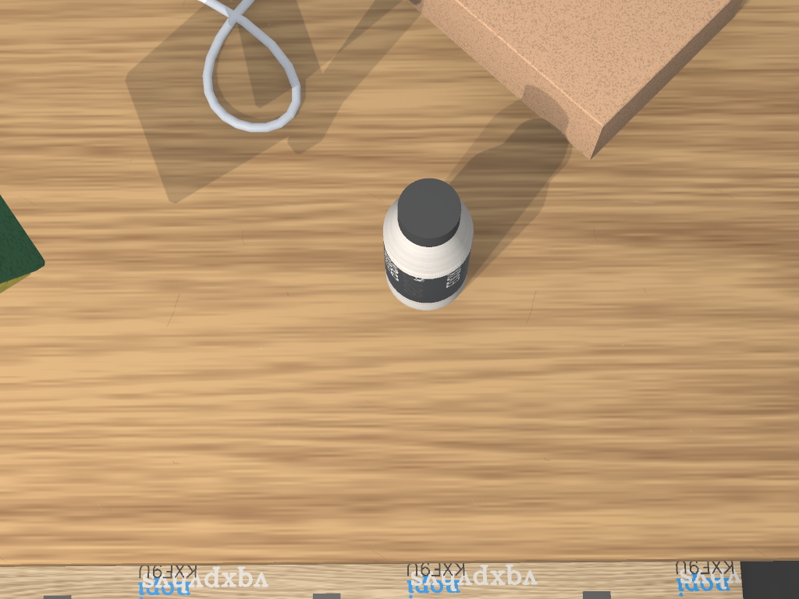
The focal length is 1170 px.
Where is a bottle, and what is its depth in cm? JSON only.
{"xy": [427, 245], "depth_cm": 55.2}
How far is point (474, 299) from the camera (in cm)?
63.8
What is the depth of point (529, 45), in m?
0.628
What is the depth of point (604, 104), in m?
0.618
